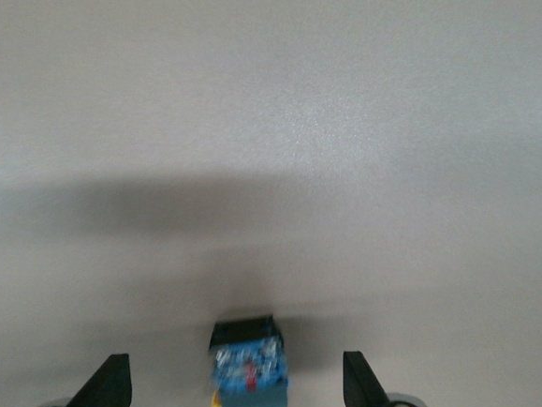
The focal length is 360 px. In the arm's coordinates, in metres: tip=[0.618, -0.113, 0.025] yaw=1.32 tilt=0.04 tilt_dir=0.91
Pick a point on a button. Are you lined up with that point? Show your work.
Button: pixel (249, 375)
Going straight down, the gripper lands at: (236, 358)
Gap right in the image ≈ 0.005 m
Gap up in the image ≈ -0.008 m
Image right, in the arm's axes = (cos(yaw), sin(yaw)) = (cos(1.32), sin(1.32)) = (0.248, 0.969)
Image up, in the arm's axes = (-sin(yaw), cos(yaw)) = (-0.969, 0.248)
Move = gap right × image right + gap up × image up = 0.005 × (0.248, 0.969) + (-0.008) × (-0.969, 0.248) = (0.009, 0.003) m
New position = tip + move = (0.618, -0.113) + (0.009, 0.003) = (0.627, -0.110) m
Length of the move = √(0.009² + 0.003²) = 0.009 m
Lined up (within 0.02 m)? 0.009 < 0.02, so yes
